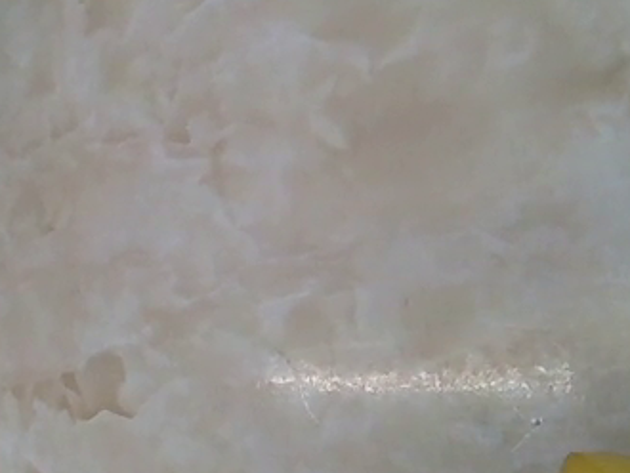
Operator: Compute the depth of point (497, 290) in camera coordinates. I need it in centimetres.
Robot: It's 22.1cm away.
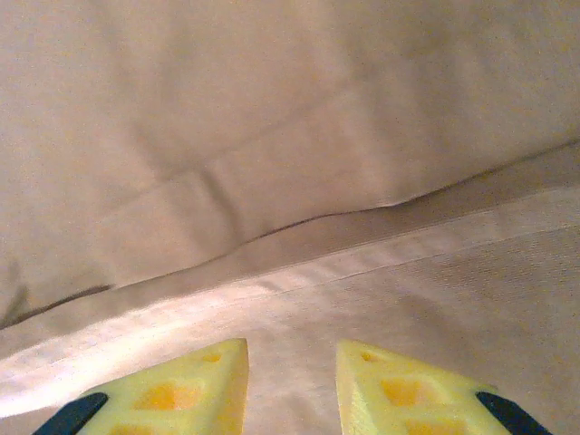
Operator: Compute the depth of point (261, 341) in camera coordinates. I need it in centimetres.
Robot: It's 17.3cm away.
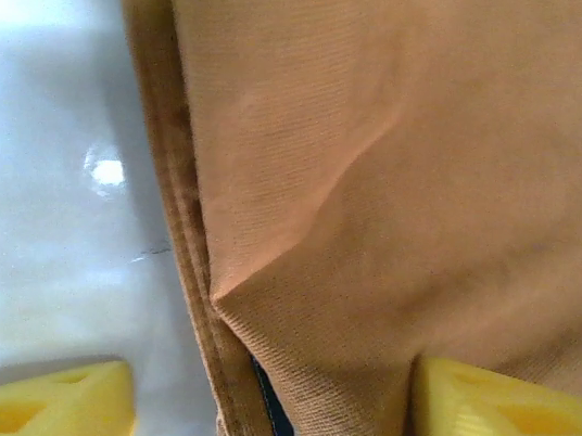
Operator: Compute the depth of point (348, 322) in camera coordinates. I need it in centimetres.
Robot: It's 9.4cm away.
